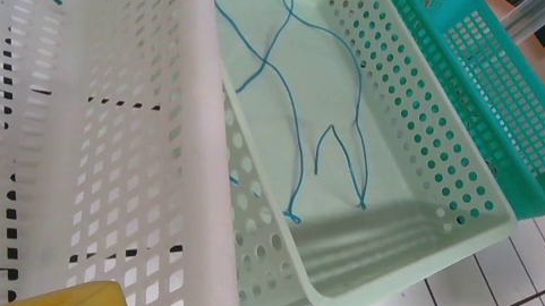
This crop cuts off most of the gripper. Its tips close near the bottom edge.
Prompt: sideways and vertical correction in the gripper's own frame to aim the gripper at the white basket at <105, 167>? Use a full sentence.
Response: It's 115 mm left and 34 mm down in the gripper's frame.

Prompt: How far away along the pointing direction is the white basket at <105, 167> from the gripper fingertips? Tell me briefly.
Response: Roughly 116 mm ahead of the tips.

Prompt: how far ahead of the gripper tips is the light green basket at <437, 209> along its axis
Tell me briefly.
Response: 288 mm forward.

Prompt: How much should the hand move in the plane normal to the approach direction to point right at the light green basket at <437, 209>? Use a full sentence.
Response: It's 90 mm right and 177 mm down in the gripper's frame.

